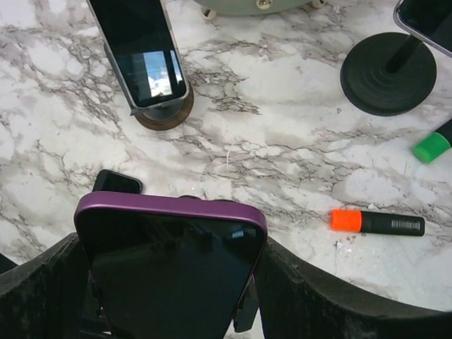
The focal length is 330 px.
Prompt: Starting at the middle of the photo, does the path to the black phone at pixel x=110, y=181 head towards or away from the left border?
Response: Towards.

Prompt: In a sideways sweep starting at the far left edge of the camera view, does the gripper line up with the black phone at pixel x=110, y=181 after or before its current spot?
Response: Before.

